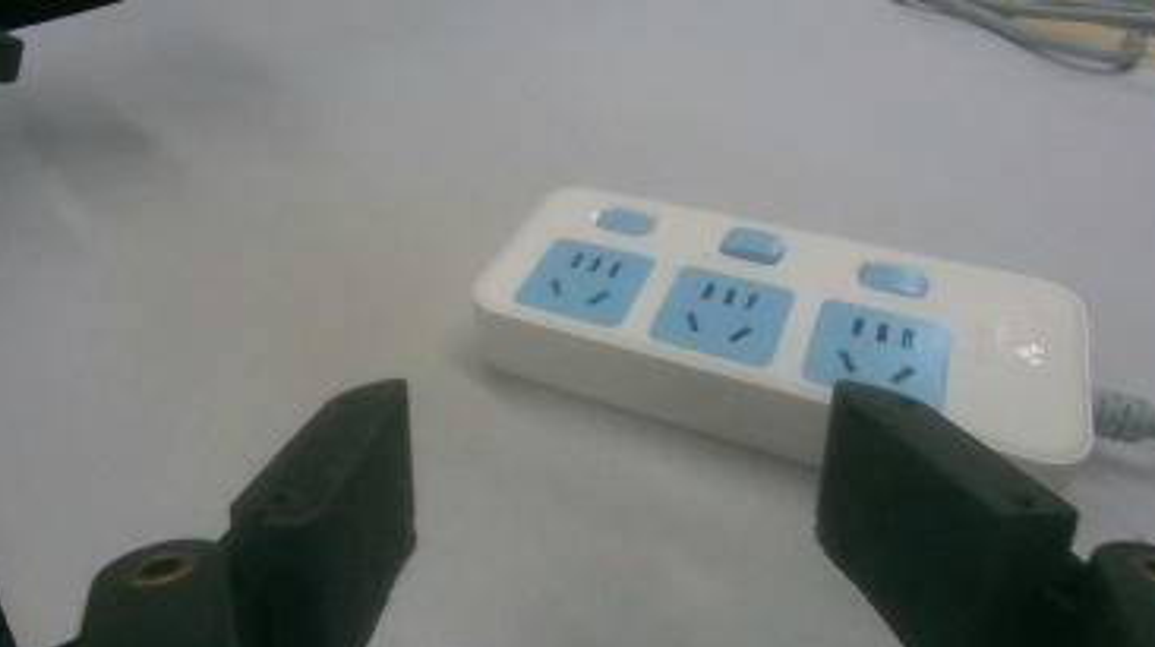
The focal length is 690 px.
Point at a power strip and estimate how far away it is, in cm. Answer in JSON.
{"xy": [689, 314], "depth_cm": 19.6}
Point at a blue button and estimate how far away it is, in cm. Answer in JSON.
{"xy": [755, 244], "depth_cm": 21.1}
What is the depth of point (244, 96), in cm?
37.1
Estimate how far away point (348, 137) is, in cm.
33.5
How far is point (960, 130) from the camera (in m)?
0.312
